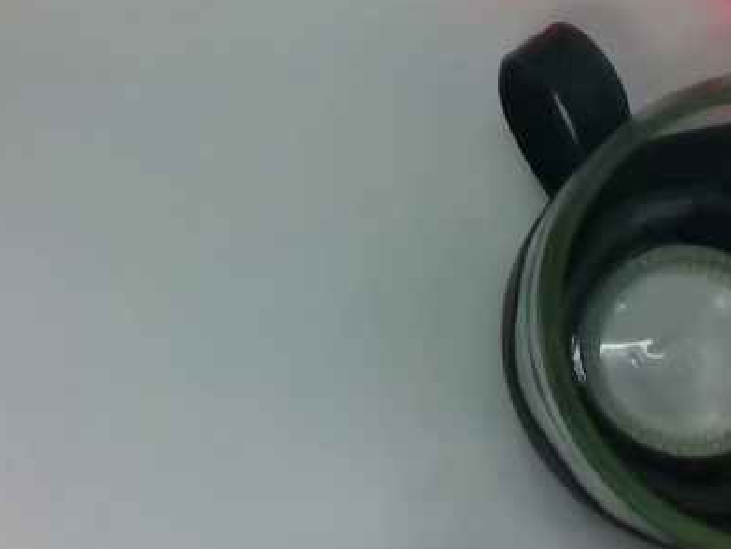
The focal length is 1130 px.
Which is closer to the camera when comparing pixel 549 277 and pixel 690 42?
pixel 549 277

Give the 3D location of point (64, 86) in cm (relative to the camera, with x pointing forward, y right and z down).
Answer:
(21.9, -5.8, -3.6)

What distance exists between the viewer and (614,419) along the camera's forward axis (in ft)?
0.690

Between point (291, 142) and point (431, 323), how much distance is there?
44mm

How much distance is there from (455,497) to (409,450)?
12 millimetres

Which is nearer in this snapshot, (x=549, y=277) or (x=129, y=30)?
(x=549, y=277)

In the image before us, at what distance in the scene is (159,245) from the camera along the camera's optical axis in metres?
0.214

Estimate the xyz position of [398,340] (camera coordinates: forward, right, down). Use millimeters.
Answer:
(213, 6, 13)

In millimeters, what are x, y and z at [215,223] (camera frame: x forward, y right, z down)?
(215, -29, -10)

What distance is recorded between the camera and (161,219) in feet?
0.704

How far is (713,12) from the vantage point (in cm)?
22.8

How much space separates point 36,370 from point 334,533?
63mm

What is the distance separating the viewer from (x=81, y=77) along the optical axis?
0.719 feet

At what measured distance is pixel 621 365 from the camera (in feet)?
0.699

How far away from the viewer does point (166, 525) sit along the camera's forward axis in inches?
8.03

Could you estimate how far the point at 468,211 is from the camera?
21.8 cm

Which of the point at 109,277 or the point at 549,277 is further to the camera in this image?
the point at 109,277

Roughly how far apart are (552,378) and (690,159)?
5.6 cm

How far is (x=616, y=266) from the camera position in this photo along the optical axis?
8.47 inches

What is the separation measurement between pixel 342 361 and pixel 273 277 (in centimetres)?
2.1
